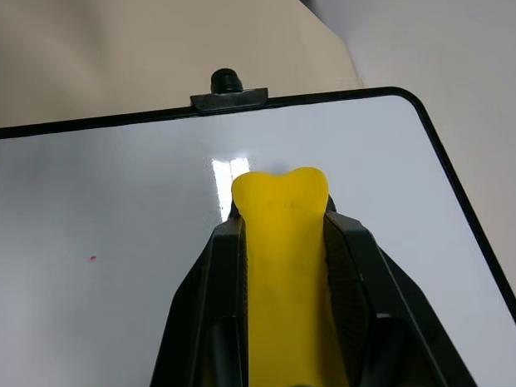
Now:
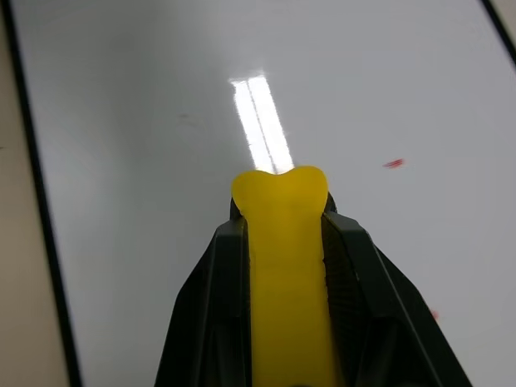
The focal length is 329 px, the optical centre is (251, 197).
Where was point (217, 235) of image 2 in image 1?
on the gripper
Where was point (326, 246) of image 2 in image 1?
on the gripper
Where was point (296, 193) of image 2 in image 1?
moved
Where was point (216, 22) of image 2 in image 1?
hidden
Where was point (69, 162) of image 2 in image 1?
out of view
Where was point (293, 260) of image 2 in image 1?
moved
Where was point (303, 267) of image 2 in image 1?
moved
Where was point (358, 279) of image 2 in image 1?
on the gripper
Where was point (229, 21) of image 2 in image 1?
hidden
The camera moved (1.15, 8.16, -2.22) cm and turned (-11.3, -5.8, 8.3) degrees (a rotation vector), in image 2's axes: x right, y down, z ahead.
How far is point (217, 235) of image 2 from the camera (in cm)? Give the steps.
Match in image 1: it moves with the camera, so can't triangulate
Depth ≈ 8.1 cm
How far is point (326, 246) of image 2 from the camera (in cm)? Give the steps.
Match in image 1: it moves with the camera, so can't triangulate
Depth ≈ 8.7 cm
